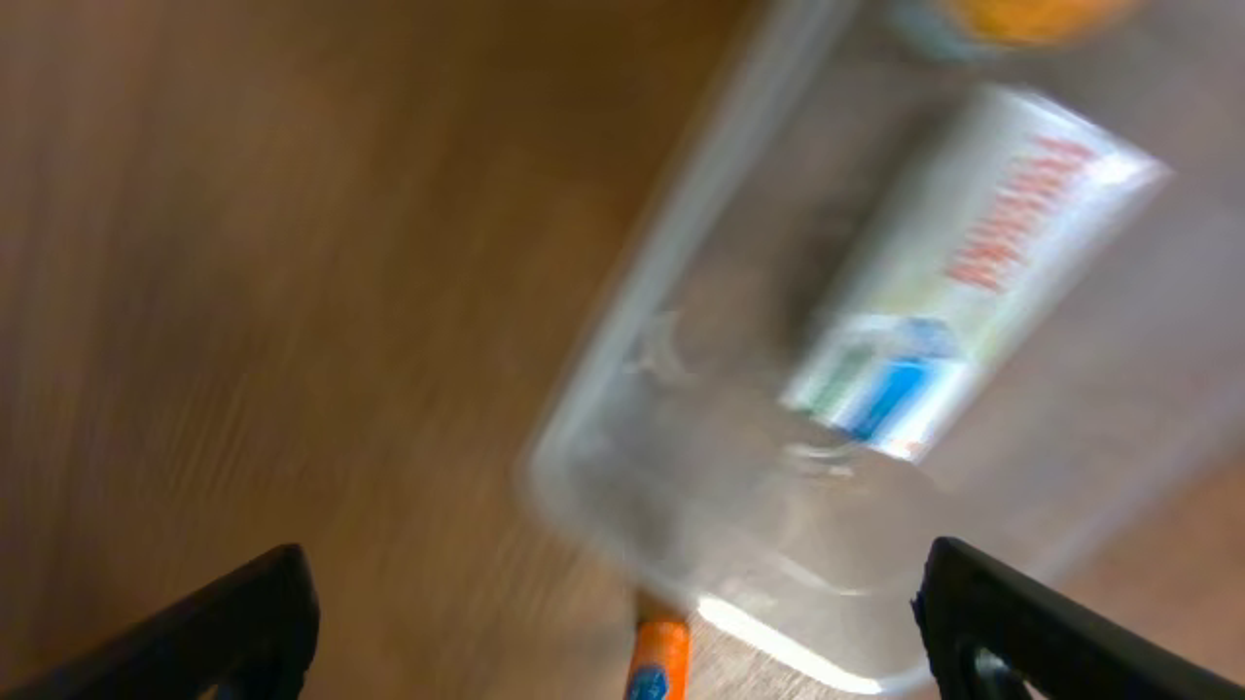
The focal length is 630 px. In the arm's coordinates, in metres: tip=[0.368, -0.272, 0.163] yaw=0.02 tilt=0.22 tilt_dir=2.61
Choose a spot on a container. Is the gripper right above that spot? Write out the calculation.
Container: at (771, 531)
Where the gripper would land: (703, 295)
Offset right in the image ≈ 0.037 m
Offset up in the image ≈ -0.110 m
Image right, in the arm's axes = (cos(yaw), sin(yaw)) = (cos(0.02), sin(0.02)) = (1.000, 0.020)
Image up, in the arm's axes = (-sin(yaw), cos(yaw)) = (-0.020, 1.000)
Move = offset right * image right + offset up * image up = 0.037 * (1.000, 0.020) + (-0.110) * (-0.020, 1.000) = (0.039, -0.109) m
Goal = tip + move = (0.368, -0.272) + (0.039, -0.109) = (0.407, -0.381) m
Length of the move = sqrt(0.039^2 + (-0.109)^2) = 0.116 m
Lined up (within 0.02 m)? 0.116 >= 0.02, so no
